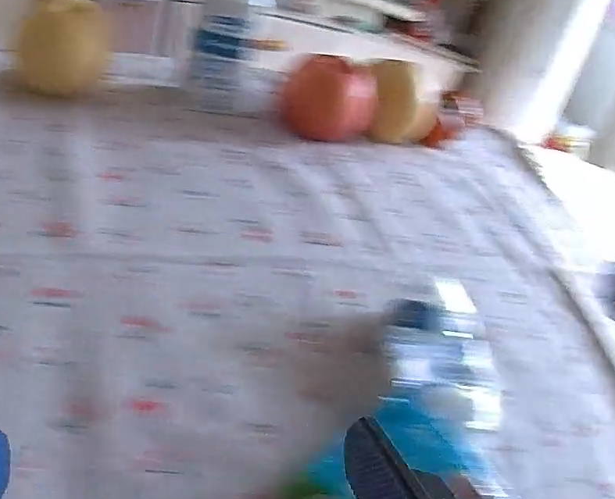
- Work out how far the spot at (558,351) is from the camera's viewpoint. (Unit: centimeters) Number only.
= 31.5
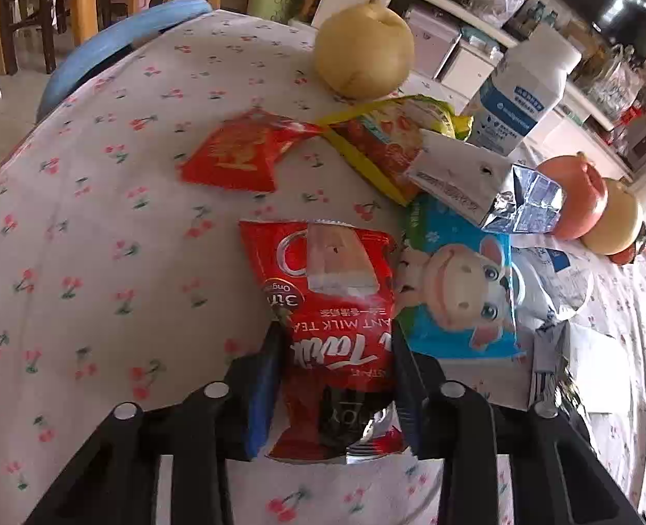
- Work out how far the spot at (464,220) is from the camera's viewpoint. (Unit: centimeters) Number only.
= 16.0
